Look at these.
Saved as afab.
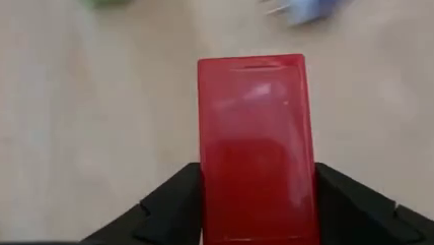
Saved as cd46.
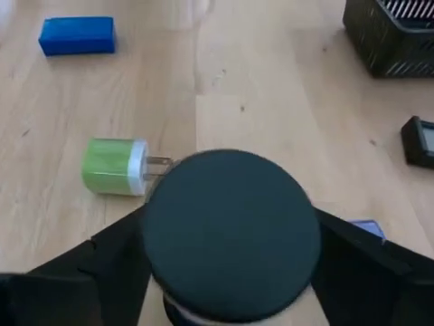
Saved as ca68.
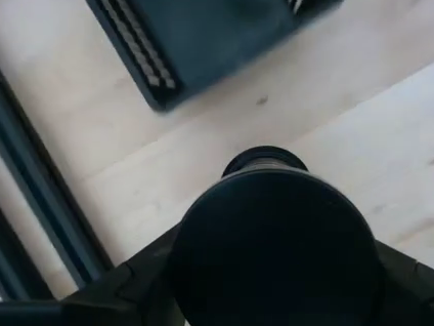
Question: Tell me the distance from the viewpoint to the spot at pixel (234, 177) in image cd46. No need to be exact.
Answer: 8 centimetres

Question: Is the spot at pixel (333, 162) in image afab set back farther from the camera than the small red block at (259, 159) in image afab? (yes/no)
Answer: yes

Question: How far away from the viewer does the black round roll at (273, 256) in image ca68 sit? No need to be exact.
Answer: 7 centimetres

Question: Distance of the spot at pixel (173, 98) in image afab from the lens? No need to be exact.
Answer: 20 centimetres

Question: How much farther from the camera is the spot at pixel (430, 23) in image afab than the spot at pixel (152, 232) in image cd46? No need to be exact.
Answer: 14 centimetres

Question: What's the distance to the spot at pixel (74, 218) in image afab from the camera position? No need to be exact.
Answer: 18 centimetres

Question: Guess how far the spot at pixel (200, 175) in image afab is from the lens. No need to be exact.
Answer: 10 centimetres

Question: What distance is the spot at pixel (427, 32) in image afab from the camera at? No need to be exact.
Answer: 21 centimetres

